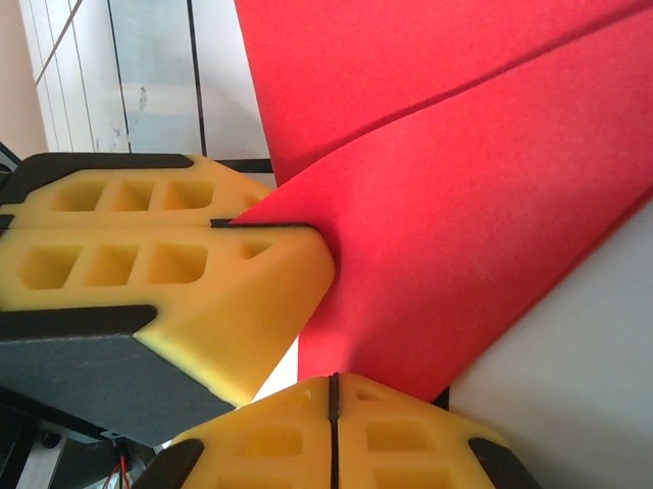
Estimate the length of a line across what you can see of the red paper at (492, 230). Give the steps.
Real span ≈ 3.4 cm
Edge pixels: (436, 105), (527, 308)
Apparent span = √((527 − 436)² + (308 − 105)²) = 222 px
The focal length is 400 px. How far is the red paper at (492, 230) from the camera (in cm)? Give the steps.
Depth = focal length × real span ÷ apparent span = 400 × 3.4 ÷ 222 = 6.1 cm
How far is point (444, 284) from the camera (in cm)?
7.0
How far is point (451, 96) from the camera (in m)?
0.063
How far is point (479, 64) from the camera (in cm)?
5.9
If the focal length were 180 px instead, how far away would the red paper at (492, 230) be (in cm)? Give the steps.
Depth = focal length × real span ÷ apparent span = 180 × 3.4 ÷ 222 = 2.8 cm
